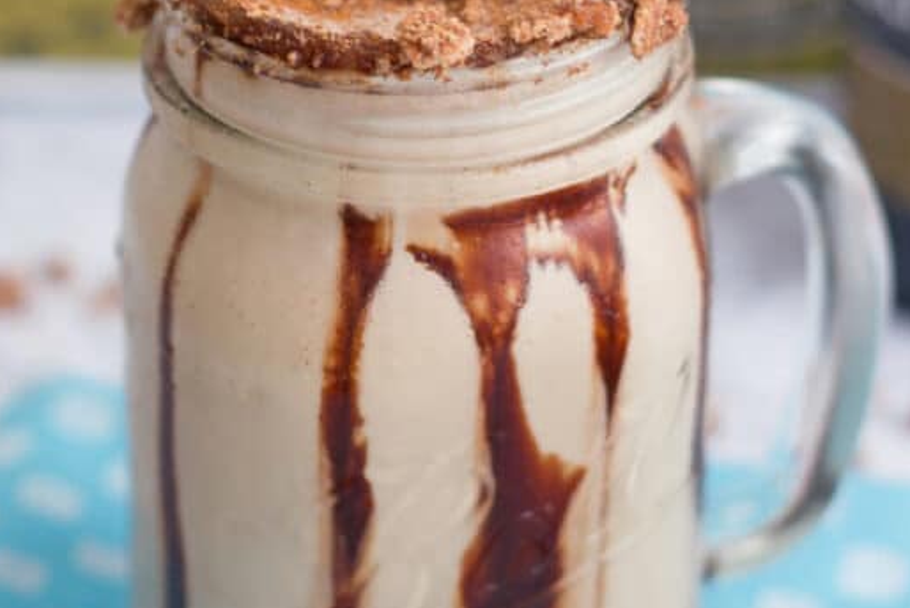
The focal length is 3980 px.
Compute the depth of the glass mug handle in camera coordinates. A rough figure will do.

596mm

